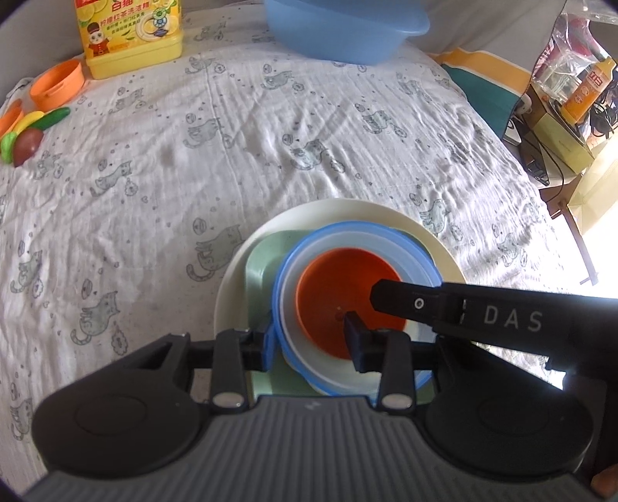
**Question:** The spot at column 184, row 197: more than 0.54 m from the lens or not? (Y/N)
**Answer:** N

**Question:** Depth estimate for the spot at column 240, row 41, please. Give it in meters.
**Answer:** 0.346 m

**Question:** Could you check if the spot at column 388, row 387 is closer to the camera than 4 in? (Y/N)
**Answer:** Y

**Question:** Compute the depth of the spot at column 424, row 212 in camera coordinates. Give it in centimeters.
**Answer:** 25.1 cm

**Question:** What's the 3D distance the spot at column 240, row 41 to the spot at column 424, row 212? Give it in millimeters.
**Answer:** 367 mm

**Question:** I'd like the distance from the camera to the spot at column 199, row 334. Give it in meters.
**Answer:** 0.176 m

